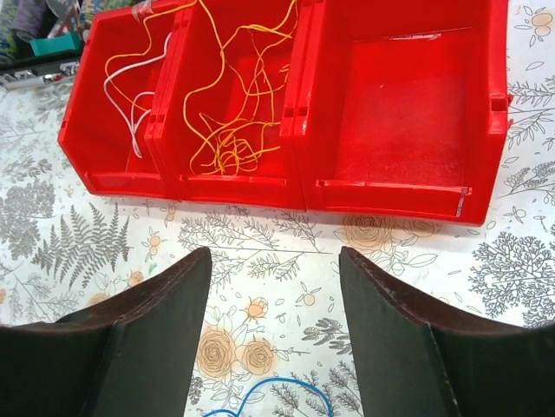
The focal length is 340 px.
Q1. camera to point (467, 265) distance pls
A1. 9.4 inches

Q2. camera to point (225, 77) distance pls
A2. 13.3 inches

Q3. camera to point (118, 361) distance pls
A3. 2.5 inches

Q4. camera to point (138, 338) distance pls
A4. 2.8 inches

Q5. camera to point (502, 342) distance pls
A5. 1.7 inches

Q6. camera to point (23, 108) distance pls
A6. 19.7 inches

